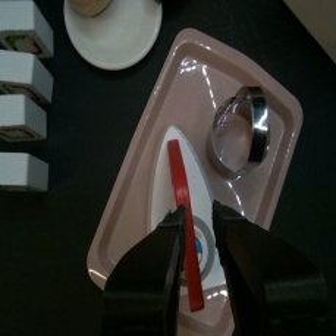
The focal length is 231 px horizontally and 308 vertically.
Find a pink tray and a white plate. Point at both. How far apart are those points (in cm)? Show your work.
Pink tray: at (140, 184), depth ≈ 23.0 cm
White plate: at (117, 37), depth ≈ 24.3 cm
Gap across the image ≈ 12.0 cm
Depth gap = 24.3 - 23.0 = 1.3 cm
Distance = √(gap across the image² + depth gap²) = √(12.0² + 1.3²) = 12.1 cm
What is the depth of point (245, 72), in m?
0.24
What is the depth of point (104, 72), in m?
0.24
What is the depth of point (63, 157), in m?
0.23
